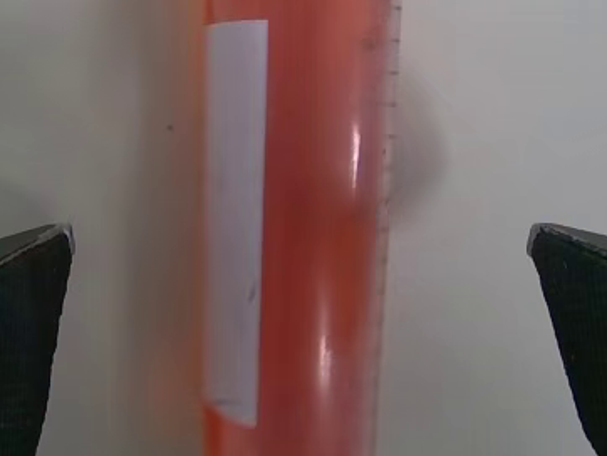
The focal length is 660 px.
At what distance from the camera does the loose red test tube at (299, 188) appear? That's 0.091m.
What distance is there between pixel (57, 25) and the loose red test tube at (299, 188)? 0.046m
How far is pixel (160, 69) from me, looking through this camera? It's 0.104m away.
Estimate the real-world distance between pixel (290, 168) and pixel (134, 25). It comes to 0.036m.
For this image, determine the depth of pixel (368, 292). About 0.103m from the camera.
